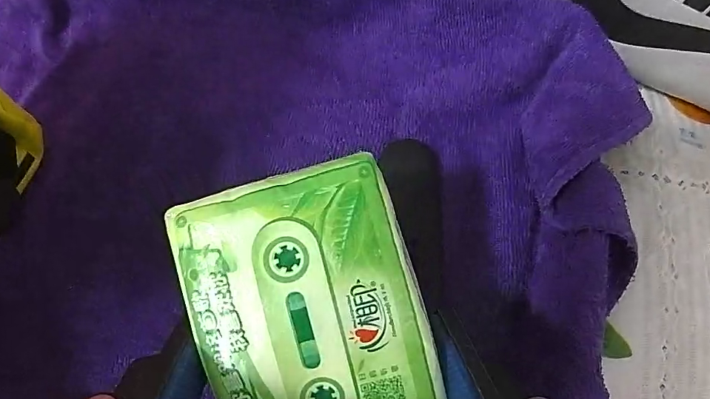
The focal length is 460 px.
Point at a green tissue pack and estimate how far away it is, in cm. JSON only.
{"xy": [300, 287], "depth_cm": 9.8}
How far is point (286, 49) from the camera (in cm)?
18.5
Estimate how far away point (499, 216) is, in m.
0.145
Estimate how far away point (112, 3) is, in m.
0.202
